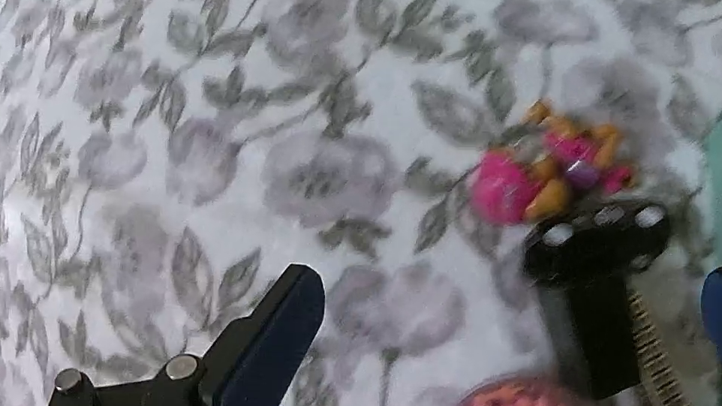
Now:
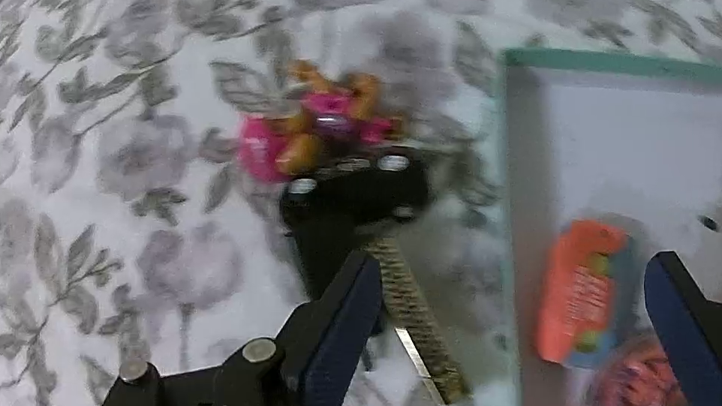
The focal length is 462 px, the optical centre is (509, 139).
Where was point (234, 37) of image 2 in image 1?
[438, 61]
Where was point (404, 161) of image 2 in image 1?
[658, 215]
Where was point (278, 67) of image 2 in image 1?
[492, 98]
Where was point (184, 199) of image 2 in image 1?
[388, 233]
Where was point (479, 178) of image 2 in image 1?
[699, 231]
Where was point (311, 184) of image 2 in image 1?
[567, 234]
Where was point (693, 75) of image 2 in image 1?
out of view
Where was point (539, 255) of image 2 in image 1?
out of view
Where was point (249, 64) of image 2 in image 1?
[460, 91]
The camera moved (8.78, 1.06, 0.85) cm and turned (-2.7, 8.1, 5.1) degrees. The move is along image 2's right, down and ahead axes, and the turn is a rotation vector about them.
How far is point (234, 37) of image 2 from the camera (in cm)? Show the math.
Same point in image 1: (438, 61)
Lens distortion: too large to triangulate
Depth ≈ 24.7 cm
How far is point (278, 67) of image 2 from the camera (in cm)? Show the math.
Same point in image 1: (492, 98)
Lens distortion: too large to triangulate
Depth ≈ 24.3 cm
